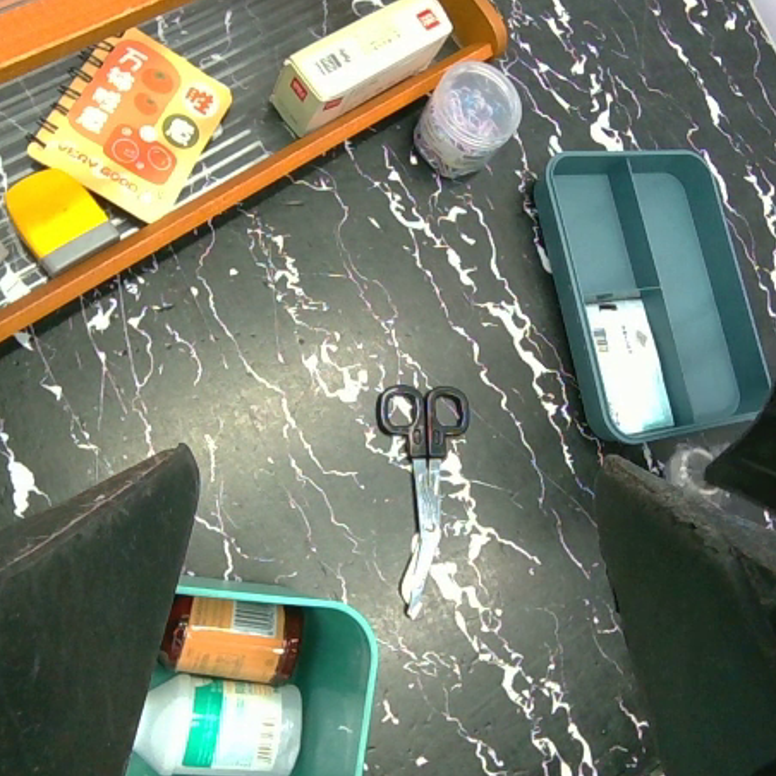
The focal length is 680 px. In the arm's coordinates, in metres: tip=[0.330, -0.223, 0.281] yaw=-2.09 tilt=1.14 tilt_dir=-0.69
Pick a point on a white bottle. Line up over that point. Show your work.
White bottle: at (203, 725)
Going straight down, the gripper lands at: (239, 514)
Offset right in the image ≈ -0.017 m
Offset up in the image ≈ -0.102 m
Image right, in the arm's axes = (cos(yaw), sin(yaw)) = (cos(-2.09), sin(-2.09)) = (-0.496, -0.868)
Image up, in the arm's axes = (-sin(yaw), cos(yaw)) = (0.868, -0.496)
Move = offset right × image right + offset up × image up = -0.017 × (-0.496, -0.868) + (-0.102) × (0.868, -0.496) = (-0.080, 0.065) m
Target = tip + move = (0.330, -0.223) + (-0.080, 0.065) = (0.250, -0.158) m
Length of the move = √((-0.080)² + 0.065²) = 0.103 m
Lined up before moving (within 0.02 m)? 0.103 ≥ 0.02, so no
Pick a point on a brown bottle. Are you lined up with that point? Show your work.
Brown bottle: at (215, 636)
Going straight down, the gripper lands at: (239, 514)
Offset right in the image ≈ -0.014 m
Offset up in the image ≈ -0.061 m
Image right, in the arm's axes = (cos(yaw), sin(yaw)) = (cos(-2.09), sin(-2.09)) = (-0.496, -0.868)
Image up, in the arm's axes = (-sin(yaw), cos(yaw)) = (0.868, -0.496)
Move = offset right × image right + offset up × image up = -0.014 × (-0.496, -0.868) + (-0.061) × (0.868, -0.496) = (-0.046, 0.042) m
Target = tip + move = (0.330, -0.223) + (-0.046, 0.042) = (0.284, -0.181) m
Length of the move = √((-0.046)² + 0.042²) = 0.062 m
Lined up (within 0.02 m)? 0.062 ≥ 0.02, so no
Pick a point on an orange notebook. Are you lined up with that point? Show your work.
Orange notebook: at (134, 119)
Going straight down, the gripper lands at: (239, 514)
Offset right in the image ≈ -0.078 m
Offset up in the image ≈ 0.227 m
Image right, in the arm's axes = (cos(yaw), sin(yaw)) = (cos(-2.09), sin(-2.09)) = (-0.496, -0.868)
Image up, in the arm's axes = (-sin(yaw), cos(yaw)) = (0.868, -0.496)
Move = offset right × image right + offset up × image up = -0.078 × (-0.496, -0.868) + 0.227 × (0.868, -0.496) = (0.236, -0.045) m
Target = tip + move = (0.330, -0.223) + (0.236, -0.045) = (0.566, -0.268) m
Length of the move = √(0.236² + (-0.045)²) = 0.240 m
Lined up (within 0.02 m)? 0.240 ≥ 0.02, so no
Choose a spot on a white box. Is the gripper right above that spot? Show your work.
White box: at (364, 59)
Going straight down, the gripper lands at: (239, 514)
Offset right in the image ≈ 0.050 m
Offset up in the image ≈ 0.271 m
Image right, in the arm's axes = (cos(yaw), sin(yaw)) = (cos(-2.09), sin(-2.09)) = (-0.496, -0.868)
Image up, in the arm's axes = (-sin(yaw), cos(yaw)) = (0.868, -0.496)
Move = offset right × image right + offset up × image up = 0.050 × (-0.496, -0.868) + 0.271 × (0.868, -0.496) = (0.210, -0.178) m
Target = tip + move = (0.330, -0.223) + (0.210, -0.178) = (0.540, -0.401) m
Length of the move = √(0.210² + (-0.178)²) = 0.275 m
Lined up (within 0.02 m)? 0.275 ≥ 0.02, so no
